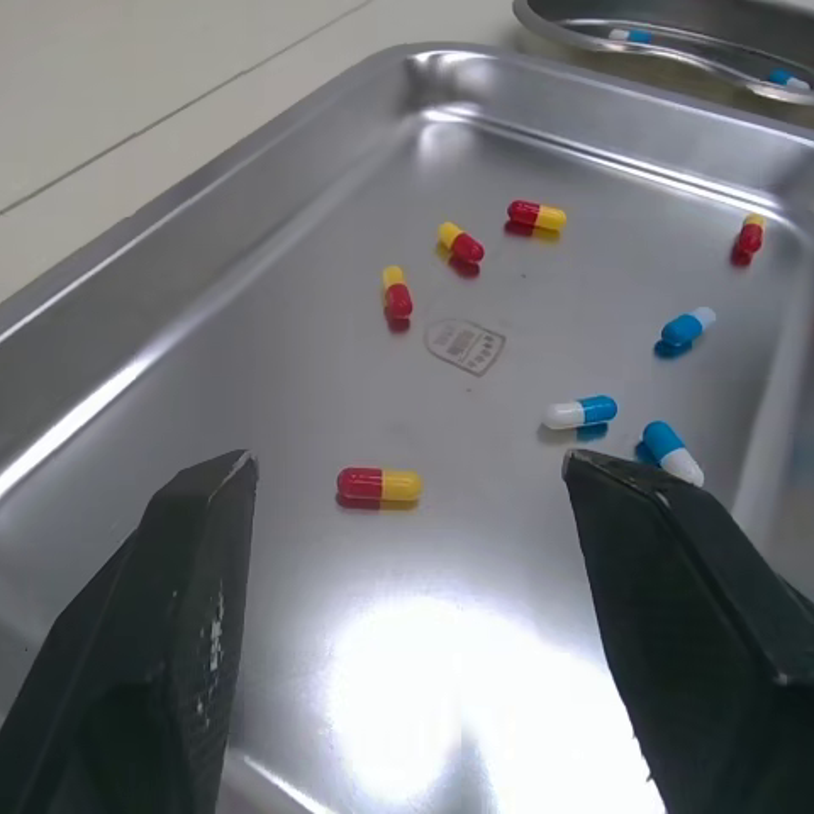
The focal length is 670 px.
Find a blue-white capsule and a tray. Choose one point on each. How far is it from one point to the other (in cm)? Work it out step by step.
Blue-white capsule: pixel (599, 407), depth ≈ 17.6 cm
Tray: pixel (423, 669), depth ≈ 13.7 cm
Difference in the image plane ≈ 7.4 cm
Depth difference = 17.6 - 13.7 = 3.9 cm
Distance = √(difference in the image plane² + depth difference²) = √(7.4² + 3.9²) = 8.4 cm
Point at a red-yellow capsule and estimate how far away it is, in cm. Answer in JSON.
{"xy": [395, 292], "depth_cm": 20.6}
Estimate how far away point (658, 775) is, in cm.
7.5
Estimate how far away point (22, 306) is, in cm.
16.7
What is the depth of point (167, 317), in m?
0.197
